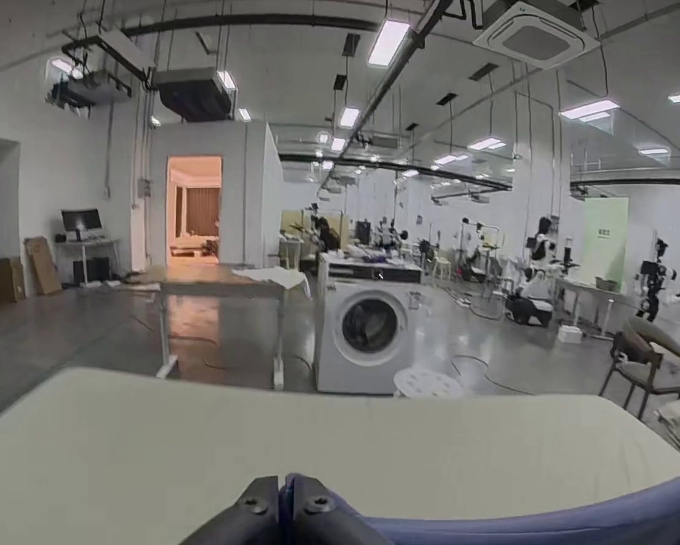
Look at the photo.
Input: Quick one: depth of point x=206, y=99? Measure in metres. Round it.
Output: About 5.3 meters.
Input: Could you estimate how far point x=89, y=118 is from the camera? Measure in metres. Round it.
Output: About 5.1 meters.
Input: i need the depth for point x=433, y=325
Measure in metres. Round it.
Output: About 4.3 meters.
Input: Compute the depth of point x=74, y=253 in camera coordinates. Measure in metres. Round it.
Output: About 4.8 meters.
